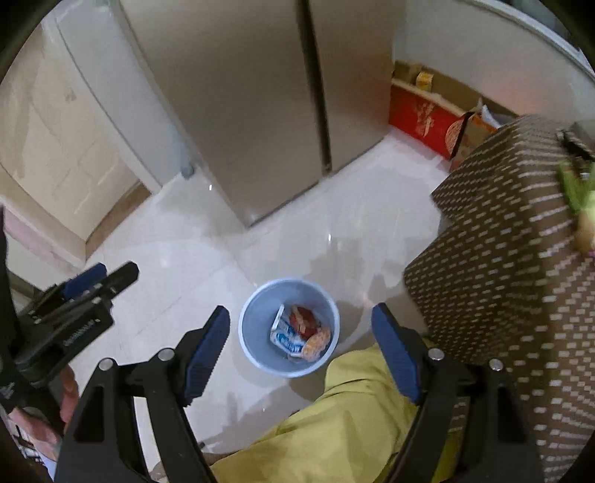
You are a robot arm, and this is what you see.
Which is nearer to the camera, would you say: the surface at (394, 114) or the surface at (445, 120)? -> The surface at (445, 120)
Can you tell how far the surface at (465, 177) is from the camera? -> Approx. 24.6 cm
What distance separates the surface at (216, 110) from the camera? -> Approx. 50.8 cm
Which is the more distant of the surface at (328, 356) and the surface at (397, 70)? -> The surface at (397, 70)
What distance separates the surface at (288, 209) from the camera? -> Approx. 98.8 cm
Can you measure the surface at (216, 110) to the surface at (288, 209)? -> Approx. 54.9 cm
